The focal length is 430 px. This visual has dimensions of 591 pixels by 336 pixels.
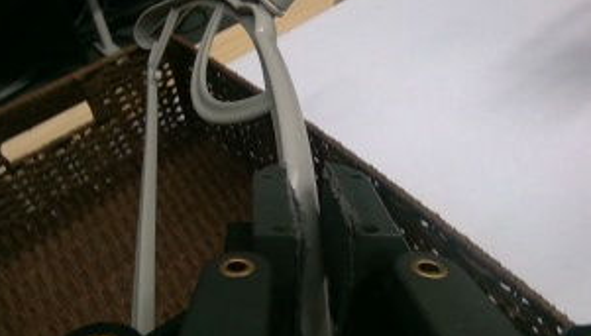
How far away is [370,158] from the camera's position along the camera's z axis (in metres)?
0.447

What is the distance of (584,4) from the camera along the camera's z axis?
2.083 ft

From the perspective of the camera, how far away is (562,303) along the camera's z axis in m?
0.342

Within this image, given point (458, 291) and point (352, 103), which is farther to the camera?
point (352, 103)

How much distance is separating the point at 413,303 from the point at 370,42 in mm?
559

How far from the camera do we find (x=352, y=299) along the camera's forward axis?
0.260 ft

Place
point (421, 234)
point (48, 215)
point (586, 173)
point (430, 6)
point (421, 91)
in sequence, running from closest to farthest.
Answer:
point (421, 234) → point (48, 215) → point (586, 173) → point (421, 91) → point (430, 6)

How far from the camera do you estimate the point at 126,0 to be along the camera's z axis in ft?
6.895

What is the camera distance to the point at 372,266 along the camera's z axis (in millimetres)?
78

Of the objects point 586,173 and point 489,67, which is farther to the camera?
point 489,67

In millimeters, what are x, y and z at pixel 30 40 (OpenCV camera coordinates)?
(-914, -441, 1402)

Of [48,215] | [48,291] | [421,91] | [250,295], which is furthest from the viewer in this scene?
[421,91]

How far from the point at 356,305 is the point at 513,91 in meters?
0.510

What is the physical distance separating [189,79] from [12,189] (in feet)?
0.602

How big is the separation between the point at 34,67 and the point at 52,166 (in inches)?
54.34

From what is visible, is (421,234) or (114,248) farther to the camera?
(114,248)

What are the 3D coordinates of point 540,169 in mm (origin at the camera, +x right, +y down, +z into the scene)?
(241, 2, 434)

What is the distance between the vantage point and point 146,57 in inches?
15.08

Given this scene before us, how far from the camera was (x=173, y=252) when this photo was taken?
0.354 m

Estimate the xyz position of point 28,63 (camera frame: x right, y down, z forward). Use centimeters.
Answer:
(-95.8, -37.4, 145.8)

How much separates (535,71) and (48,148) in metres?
0.547

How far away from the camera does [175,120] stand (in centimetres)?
43.9

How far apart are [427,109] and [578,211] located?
0.178m
